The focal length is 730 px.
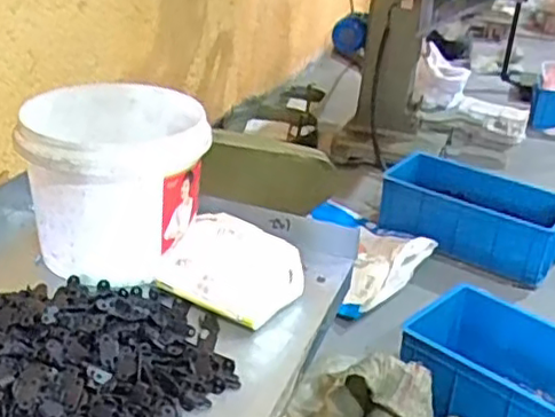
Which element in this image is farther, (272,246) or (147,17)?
(147,17)

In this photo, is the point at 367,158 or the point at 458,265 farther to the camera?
the point at 367,158

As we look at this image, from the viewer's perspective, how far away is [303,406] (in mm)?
1616

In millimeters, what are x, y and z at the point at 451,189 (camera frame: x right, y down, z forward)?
(621, -68, 2628)

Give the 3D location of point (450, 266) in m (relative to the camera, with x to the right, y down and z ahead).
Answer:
(0.572, 0.191, 2.434)

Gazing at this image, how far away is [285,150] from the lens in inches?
72.55

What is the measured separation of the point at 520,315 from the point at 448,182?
2.908ft

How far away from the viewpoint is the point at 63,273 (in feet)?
2.377

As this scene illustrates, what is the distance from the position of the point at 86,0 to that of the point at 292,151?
31.98 inches

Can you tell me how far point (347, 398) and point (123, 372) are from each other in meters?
0.992

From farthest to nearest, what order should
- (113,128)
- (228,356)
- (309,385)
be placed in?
(309,385)
(113,128)
(228,356)

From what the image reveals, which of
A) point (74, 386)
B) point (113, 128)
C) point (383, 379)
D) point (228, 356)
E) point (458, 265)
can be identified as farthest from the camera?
point (458, 265)

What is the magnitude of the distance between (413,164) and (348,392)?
4.583 feet

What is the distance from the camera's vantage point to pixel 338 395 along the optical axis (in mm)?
1498

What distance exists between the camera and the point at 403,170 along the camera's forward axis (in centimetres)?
264.3

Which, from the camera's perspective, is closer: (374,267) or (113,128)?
(113,128)

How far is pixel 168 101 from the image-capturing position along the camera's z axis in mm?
780

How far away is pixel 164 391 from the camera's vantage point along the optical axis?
0.571m

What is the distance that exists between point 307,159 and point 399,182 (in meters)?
0.761

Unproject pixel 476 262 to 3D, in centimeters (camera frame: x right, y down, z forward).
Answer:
(66.2, 18.1, 245.0)

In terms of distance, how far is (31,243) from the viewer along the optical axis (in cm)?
78.1

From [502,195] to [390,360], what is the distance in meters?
1.281

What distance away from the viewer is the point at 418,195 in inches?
99.48
